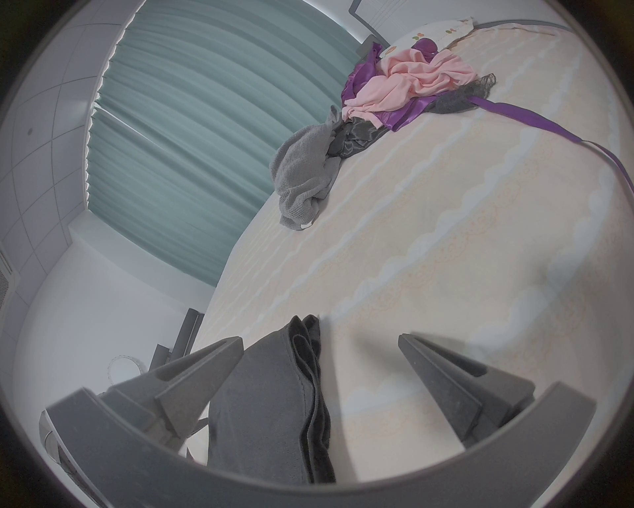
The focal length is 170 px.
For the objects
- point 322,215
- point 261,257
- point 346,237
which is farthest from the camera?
point 261,257

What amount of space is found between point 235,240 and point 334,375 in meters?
2.044

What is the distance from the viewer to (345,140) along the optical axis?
31.9 cm

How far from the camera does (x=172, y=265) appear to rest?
6.802ft

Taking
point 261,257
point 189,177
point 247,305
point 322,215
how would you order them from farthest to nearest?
point 189,177, point 261,257, point 247,305, point 322,215

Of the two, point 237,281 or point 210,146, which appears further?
point 210,146

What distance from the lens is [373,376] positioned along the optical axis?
0.094m

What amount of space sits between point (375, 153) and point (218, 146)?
1.530 m

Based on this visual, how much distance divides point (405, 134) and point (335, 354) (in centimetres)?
29.3

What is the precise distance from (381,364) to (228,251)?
7.316 ft

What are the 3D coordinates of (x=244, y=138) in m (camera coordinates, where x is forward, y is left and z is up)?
(1.184, 0.593, 0.956)

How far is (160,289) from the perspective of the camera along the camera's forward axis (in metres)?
1.805

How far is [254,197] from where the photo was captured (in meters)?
1.561

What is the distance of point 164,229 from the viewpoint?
1684 millimetres

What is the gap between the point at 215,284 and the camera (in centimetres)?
240.6

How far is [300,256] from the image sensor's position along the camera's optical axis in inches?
10.44

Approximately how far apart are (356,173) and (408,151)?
9.7 centimetres

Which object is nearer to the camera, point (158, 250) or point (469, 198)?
point (469, 198)

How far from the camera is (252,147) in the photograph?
49.04 inches

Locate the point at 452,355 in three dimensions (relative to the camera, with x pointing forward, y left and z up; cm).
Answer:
(5.9, -6.3, -4.6)

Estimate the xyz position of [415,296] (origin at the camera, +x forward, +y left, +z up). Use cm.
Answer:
(10.2, -6.5, -2.8)

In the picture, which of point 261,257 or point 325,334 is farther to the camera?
point 261,257
